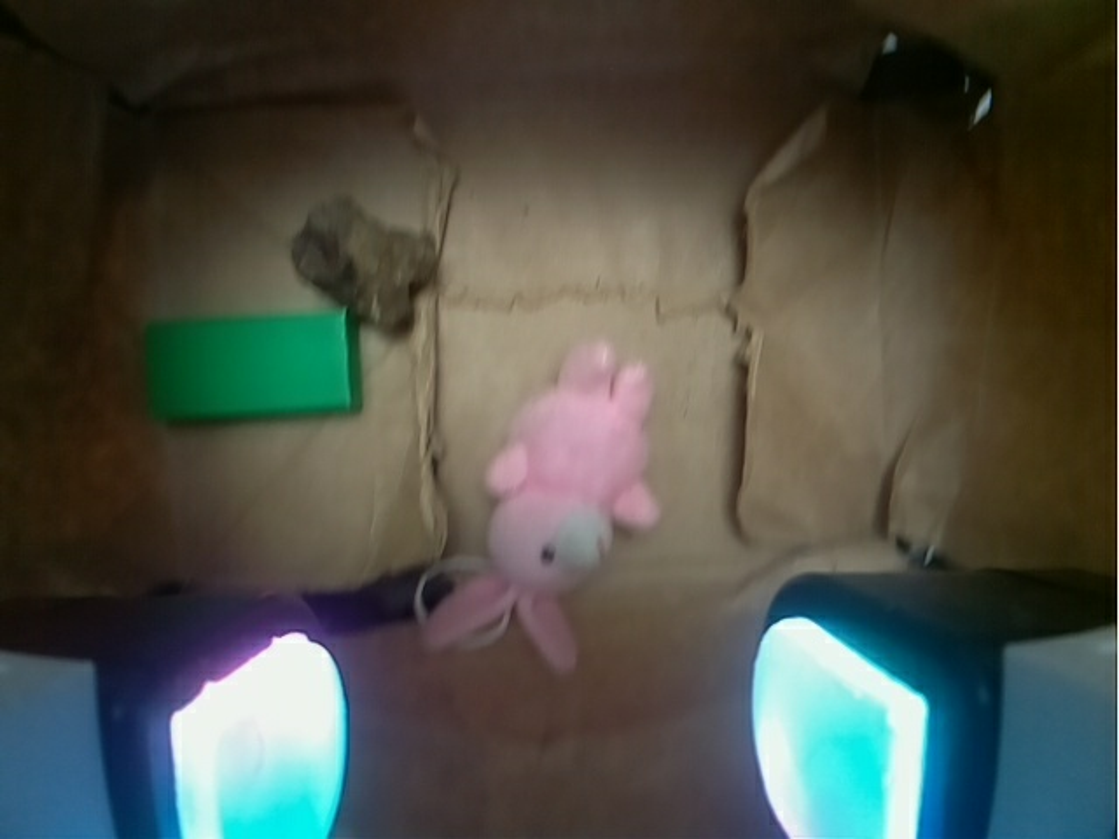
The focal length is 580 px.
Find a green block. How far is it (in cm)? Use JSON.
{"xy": [222, 367], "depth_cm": 17.4}
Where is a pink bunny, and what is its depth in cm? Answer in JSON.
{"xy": [565, 479], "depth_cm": 17.0}
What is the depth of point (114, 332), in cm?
17.2
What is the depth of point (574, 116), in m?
0.192
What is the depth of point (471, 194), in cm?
19.3
